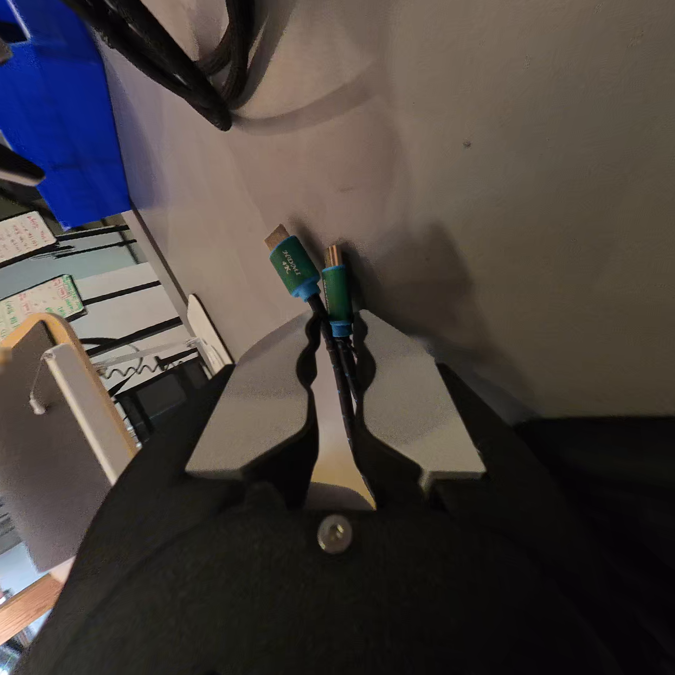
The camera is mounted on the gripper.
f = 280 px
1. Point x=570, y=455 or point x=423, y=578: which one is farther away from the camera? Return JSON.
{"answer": "point x=570, y=455"}
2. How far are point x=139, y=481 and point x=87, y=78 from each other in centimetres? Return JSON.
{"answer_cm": 41.6}
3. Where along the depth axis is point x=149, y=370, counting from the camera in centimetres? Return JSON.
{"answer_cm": 227.4}
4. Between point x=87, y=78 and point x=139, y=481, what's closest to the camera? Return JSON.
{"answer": "point x=139, y=481"}
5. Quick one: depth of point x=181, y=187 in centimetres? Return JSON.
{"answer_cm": 26.4}
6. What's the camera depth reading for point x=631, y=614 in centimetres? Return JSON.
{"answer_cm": 8.0}
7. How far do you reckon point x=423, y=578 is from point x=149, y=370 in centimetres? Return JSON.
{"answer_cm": 271.0}
